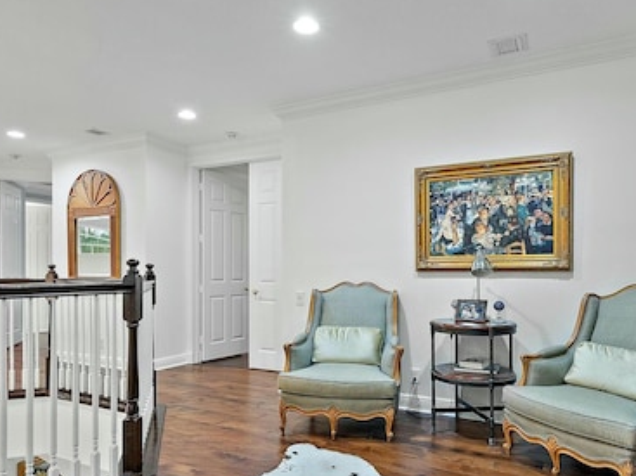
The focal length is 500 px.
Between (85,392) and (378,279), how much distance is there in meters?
2.61

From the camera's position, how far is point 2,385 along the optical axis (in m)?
1.96

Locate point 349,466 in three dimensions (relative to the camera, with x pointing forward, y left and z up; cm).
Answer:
(268, -18, -127)

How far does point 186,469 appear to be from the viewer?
8.76ft

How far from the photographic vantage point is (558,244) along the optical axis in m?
3.46

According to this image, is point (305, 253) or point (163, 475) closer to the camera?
point (163, 475)

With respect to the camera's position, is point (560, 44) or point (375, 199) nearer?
point (560, 44)

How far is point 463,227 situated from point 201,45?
88.3 inches

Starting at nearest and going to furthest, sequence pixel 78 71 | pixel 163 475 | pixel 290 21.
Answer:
pixel 163 475 < pixel 290 21 < pixel 78 71

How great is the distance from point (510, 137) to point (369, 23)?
52.6 inches

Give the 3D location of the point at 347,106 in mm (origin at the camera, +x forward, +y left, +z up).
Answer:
(4389, -257, 1093)

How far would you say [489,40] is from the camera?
11.2 feet

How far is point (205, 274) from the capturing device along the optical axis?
20.2 feet

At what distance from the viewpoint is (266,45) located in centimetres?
352

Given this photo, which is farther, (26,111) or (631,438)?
(26,111)

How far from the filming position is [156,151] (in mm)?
5835

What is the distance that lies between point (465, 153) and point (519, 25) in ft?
3.14

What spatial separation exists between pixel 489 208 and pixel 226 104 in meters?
2.50

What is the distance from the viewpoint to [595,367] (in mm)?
2770

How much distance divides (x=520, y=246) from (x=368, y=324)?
127 centimetres

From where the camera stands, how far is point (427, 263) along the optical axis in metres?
3.91

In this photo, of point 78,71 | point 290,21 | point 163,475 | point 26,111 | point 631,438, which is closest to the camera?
point 631,438

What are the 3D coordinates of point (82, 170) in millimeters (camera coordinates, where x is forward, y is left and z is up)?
(6241, 2806, 779)
